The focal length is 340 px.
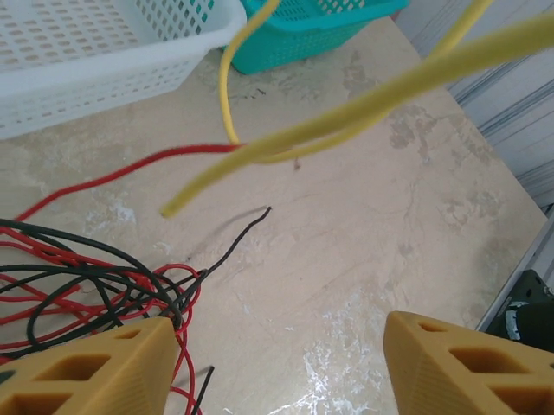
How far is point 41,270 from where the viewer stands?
229 millimetres

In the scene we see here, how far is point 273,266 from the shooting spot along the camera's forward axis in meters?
0.320

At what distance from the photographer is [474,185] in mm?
508

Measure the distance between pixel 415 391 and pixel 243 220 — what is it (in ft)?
0.856

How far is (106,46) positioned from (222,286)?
0.861ft

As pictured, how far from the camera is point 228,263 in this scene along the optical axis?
0.998 ft

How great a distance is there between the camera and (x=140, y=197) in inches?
11.61

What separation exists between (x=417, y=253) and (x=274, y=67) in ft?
0.943

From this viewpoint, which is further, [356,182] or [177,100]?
[356,182]

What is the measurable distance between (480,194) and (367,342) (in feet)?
1.056

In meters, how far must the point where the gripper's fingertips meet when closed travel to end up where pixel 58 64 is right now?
0.204

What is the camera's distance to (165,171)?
31.4cm

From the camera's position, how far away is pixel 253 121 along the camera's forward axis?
38.1cm

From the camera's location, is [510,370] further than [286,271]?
No

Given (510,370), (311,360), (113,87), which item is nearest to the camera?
(510,370)

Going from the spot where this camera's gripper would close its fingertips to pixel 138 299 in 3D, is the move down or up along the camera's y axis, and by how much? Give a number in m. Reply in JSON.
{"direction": "down", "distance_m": 0.037}

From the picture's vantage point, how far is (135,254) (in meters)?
0.275

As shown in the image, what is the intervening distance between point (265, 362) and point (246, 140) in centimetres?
22.1

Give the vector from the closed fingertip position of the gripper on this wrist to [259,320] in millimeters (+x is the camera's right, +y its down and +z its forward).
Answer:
(-13, 66, 201)

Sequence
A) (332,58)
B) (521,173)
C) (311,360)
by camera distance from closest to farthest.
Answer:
(311,360) < (332,58) < (521,173)

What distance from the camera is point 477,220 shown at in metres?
0.477

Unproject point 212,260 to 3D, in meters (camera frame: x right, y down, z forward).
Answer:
(-0.054, 0.049, 0.299)

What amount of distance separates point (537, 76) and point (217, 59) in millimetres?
523

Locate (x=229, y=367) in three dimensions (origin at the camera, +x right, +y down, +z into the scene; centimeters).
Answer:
(-3.5, 13.0, 27.0)

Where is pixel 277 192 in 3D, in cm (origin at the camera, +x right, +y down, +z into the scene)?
(0.4, -1.4, 35.6)

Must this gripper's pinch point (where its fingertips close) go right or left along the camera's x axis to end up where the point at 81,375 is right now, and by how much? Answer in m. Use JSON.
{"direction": "left", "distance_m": 0.042}

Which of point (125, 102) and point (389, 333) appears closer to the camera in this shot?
point (389, 333)
